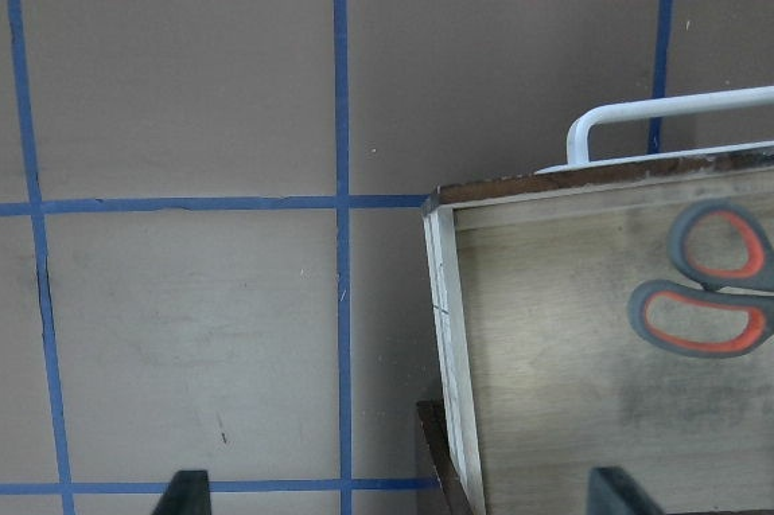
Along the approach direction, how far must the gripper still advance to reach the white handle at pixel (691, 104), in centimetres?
21.4 cm
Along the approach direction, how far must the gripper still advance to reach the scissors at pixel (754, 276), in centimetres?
24.2 cm
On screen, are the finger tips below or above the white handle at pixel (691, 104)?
Below
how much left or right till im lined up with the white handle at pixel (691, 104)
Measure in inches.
Right 6.6 in
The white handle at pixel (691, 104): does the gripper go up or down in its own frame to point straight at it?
Up
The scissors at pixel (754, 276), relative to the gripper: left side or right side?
Right
